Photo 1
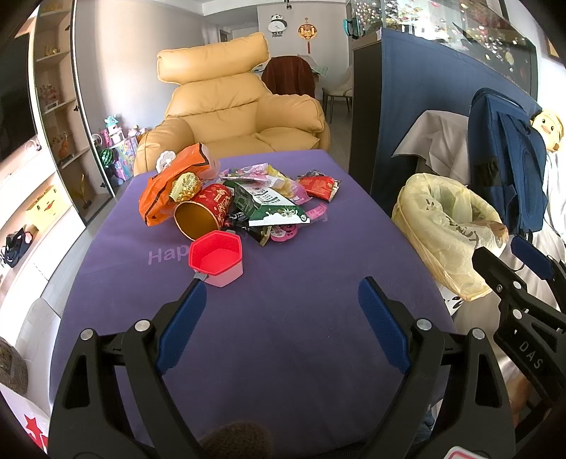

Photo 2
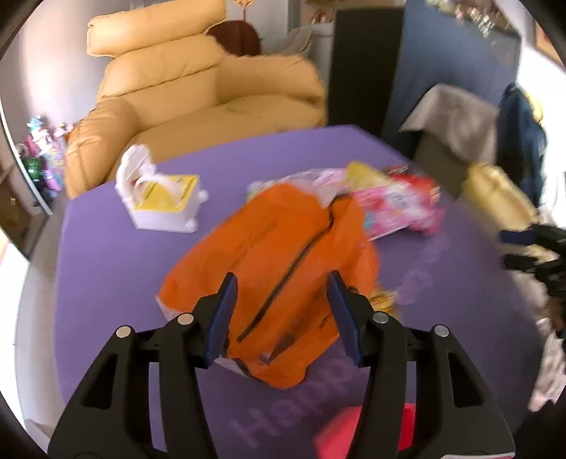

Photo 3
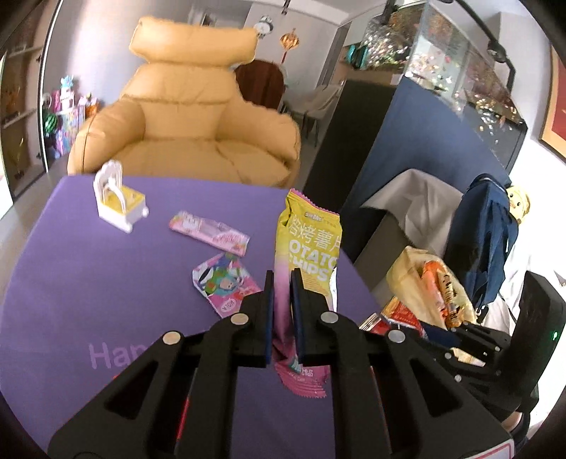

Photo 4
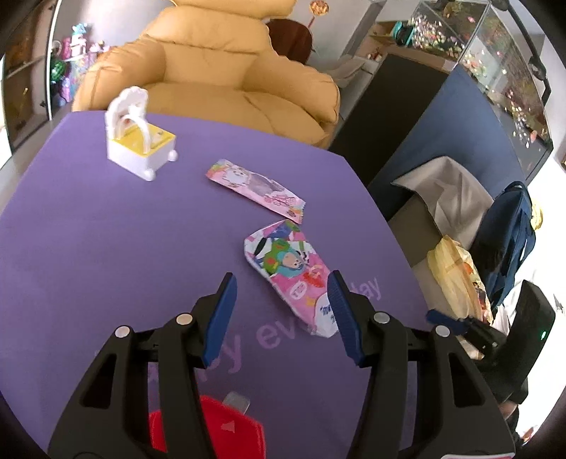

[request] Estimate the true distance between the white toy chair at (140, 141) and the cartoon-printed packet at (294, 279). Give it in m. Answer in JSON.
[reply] {"result_m": 0.202}
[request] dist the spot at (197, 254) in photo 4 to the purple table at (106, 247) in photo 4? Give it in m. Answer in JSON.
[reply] {"result_m": 0.080}
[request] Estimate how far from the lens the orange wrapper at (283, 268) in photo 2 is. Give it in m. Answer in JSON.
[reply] {"result_m": 0.120}
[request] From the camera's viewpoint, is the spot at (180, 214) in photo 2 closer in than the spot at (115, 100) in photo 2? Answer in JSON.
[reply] {"result": true}
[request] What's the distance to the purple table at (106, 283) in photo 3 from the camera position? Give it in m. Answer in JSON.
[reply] {"result_m": 0.185}
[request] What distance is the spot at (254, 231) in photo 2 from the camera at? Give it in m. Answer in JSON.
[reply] {"result_m": 0.145}
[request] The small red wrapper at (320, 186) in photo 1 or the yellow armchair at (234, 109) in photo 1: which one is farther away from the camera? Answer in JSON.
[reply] {"result": "yellow armchair"}
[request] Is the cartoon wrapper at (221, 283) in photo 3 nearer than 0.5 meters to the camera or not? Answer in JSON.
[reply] {"result": true}
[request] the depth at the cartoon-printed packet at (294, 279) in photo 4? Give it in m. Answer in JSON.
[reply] {"result_m": 0.173}
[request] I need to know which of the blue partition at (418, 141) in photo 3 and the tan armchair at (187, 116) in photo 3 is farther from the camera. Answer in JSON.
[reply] {"result": "tan armchair"}
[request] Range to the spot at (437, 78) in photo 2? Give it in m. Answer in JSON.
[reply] {"result_m": 0.432}
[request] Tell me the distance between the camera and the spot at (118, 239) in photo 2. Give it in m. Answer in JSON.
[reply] {"result_m": 0.185}
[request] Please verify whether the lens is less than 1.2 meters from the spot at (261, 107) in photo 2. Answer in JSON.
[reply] {"result": true}
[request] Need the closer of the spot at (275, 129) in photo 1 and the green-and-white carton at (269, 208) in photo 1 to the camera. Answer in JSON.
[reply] {"result": "green-and-white carton at (269, 208) in photo 1"}
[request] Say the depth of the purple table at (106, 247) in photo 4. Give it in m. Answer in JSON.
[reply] {"result_m": 0.133}
